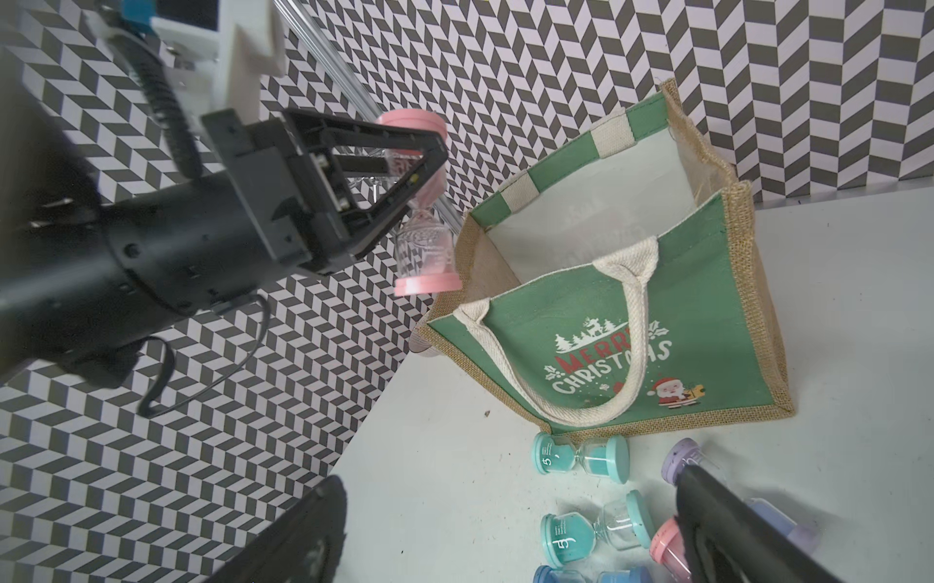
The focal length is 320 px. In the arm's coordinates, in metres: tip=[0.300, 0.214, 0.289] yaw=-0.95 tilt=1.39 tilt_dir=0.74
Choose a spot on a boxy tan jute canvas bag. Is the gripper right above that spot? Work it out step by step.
Boxy tan jute canvas bag: pixel (708, 312)
Where the gripper would land: below the image
Gap right in the image ≈ 0.102 m
Gap up in the image ≈ 0.142 m
Image right, in the arm's axes = (cos(yaw), sin(yaw)) = (cos(-0.95), sin(-0.95)) = (0.582, -0.813)
Image up, in the arm's axes = (-sin(yaw), cos(yaw)) = (0.813, 0.582)
Move = gap right × image right + gap up × image up = 0.102 × (0.582, -0.813) + 0.142 × (0.813, 0.582) = (0.175, 0.000) m
Target = tip + move = (0.300, 0.214) + (0.175, 0.000) = (0.475, 0.214) m
Distance to move = √(0.175² + 0.000²) = 0.175 m
Lined up (within 0.02 m)? 0.175 ≥ 0.02, so no
